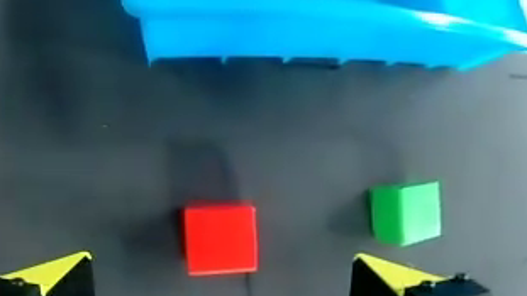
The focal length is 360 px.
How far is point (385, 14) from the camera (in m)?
0.13
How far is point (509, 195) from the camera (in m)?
0.21
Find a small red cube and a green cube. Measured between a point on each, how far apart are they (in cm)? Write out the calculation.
Small red cube: pixel (222, 230), depth ≈ 14.7 cm
Green cube: pixel (405, 210), depth ≈ 15.8 cm
Difference across the image ≈ 9.2 cm
Depth difference = 15.8 − 14.7 = 1.1 cm
Total distance = √(difference across the image² + depth difference²) = √(9.2² + 1.1²) = 9.3 cm
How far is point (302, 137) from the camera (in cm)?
18.7
